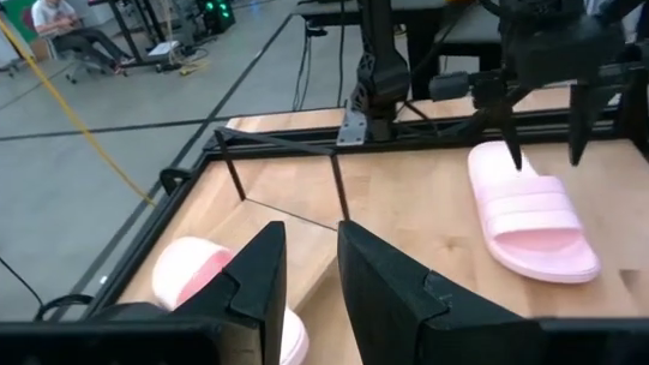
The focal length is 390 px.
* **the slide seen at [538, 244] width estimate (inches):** 4.1
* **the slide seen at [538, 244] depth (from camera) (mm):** 445
